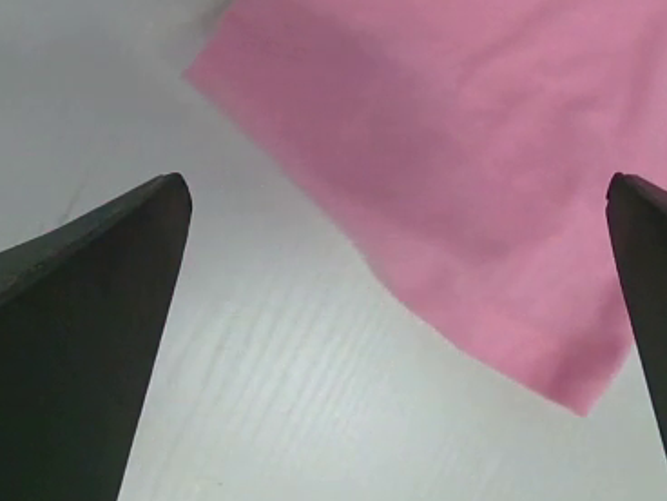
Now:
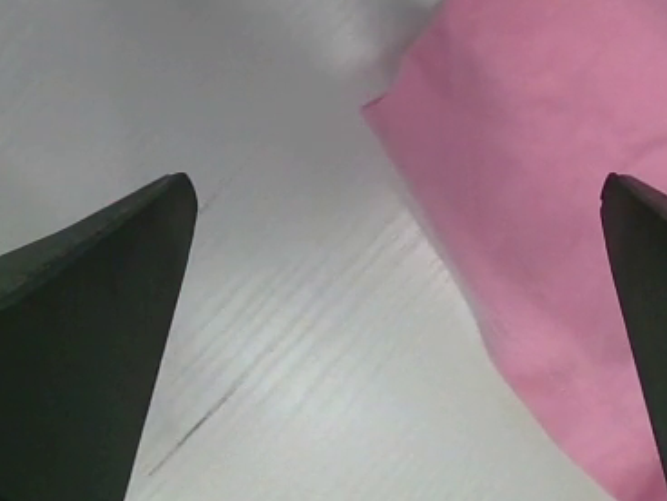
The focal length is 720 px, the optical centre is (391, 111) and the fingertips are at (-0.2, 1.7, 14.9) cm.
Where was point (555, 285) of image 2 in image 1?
[415, 202]
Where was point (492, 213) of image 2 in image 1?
[338, 147]
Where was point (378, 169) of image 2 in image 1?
[218, 126]
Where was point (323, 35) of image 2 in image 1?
[138, 14]
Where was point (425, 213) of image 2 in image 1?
[270, 159]
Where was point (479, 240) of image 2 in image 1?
[331, 175]
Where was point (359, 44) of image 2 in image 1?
[171, 15]
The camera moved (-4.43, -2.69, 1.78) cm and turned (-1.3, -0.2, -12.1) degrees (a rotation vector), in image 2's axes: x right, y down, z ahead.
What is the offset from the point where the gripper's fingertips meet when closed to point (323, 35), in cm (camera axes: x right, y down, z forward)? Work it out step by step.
Match in image 1: (138, 14)
Lens distortion: small
Without the rotation = (138, 14) rotated by (1.3, 0.2, 12.1) degrees = (167, -53)
Shift in x = 167 - 323 = -156 px
Pixels from centre = 167 - 391 = -224 px
Depth = (focal length · move right - pixels from centre · move ahead) / shift = (720 · (-4.43) - (-224) · 1.78) / (-156) = (-3189.6 - (-398.72)) / (-156) = -2790.88 / (-156) = 17.9 cm
Right of the camera = (x - centre x) · depth / focal length = (323 - 391) · 17.9 / 720 = -1.7 cm
Down from the camera = (y - centre y) · depth / focal length = (35 - 111) · 17.9 / 720 = -1.9 cm
Offset = (right, down, depth) - fingertips = (-1.7, -1.9, 17.9) - (-0.2, 1.7, 14.9) = (-1.5, -3.6, 3.0) cm
Between the fingers? no
